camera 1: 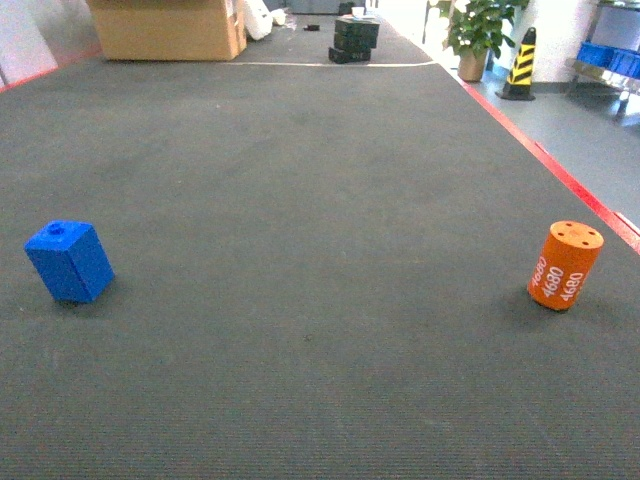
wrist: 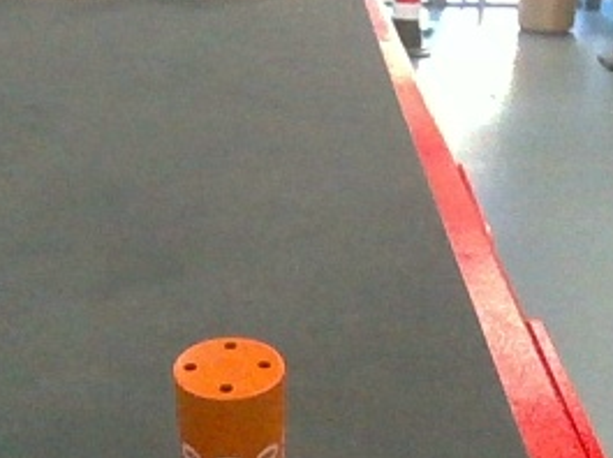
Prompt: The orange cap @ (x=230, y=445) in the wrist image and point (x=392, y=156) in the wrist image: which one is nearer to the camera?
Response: The nearer one is the orange cap @ (x=230, y=445) in the wrist image.

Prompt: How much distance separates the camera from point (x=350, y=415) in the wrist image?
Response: About 46.8 centimeters.

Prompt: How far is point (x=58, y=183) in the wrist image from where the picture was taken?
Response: Close to 76.6 centimeters.

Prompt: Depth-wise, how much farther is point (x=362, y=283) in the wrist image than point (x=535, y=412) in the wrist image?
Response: The gap is 13.2 centimeters.

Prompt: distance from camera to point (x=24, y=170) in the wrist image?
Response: Close to 79.3 centimeters.

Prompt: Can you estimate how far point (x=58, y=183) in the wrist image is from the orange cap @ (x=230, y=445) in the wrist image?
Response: Looks like 46.4 centimeters.

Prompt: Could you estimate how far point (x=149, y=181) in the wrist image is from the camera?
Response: The camera is 76.9 centimeters from point (x=149, y=181) in the wrist image.

